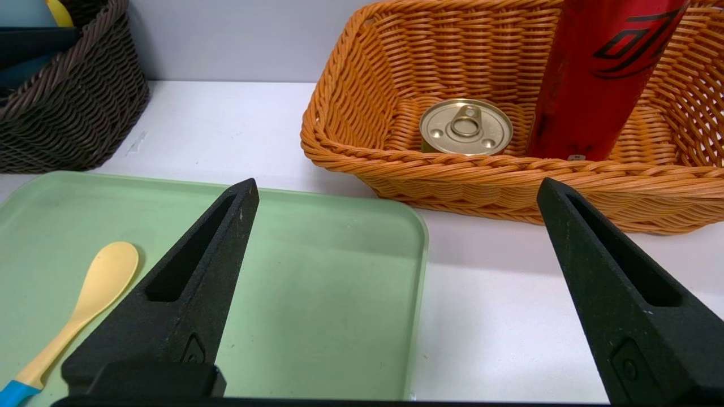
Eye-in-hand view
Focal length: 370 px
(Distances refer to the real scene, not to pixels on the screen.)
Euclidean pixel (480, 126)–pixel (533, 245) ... 9.2 cm
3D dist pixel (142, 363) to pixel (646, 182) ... 21.0 cm
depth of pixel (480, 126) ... 26.6 cm
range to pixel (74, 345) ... 24.6 cm
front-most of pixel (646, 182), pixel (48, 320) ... Pixel (646, 182)
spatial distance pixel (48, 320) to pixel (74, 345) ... 3.6 cm
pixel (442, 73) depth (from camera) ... 33.7 cm
